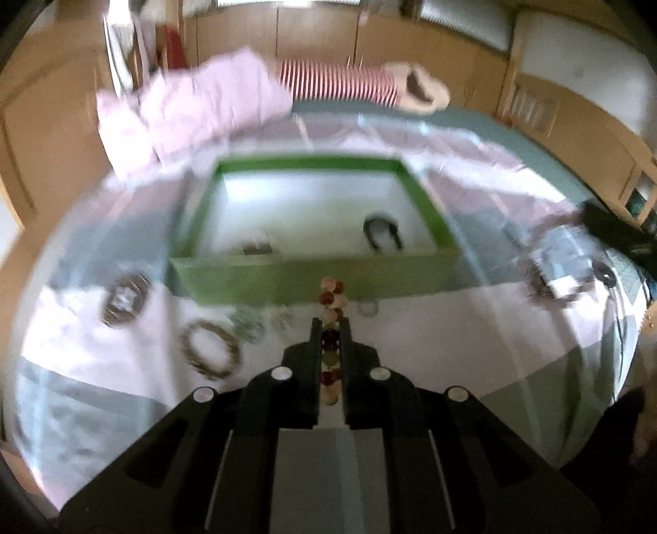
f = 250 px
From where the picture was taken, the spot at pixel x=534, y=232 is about 38.0 centimeters away.
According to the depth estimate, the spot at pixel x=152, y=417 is 15.1 centimeters from the camera.
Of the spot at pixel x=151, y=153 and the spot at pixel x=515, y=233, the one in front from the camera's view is the spot at pixel x=515, y=233.
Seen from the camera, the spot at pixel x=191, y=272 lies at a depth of 20.0 centimeters.
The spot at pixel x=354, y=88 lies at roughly 86.8 centimeters from the camera.
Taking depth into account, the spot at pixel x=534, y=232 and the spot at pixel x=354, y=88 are 87.4 centimeters apart.
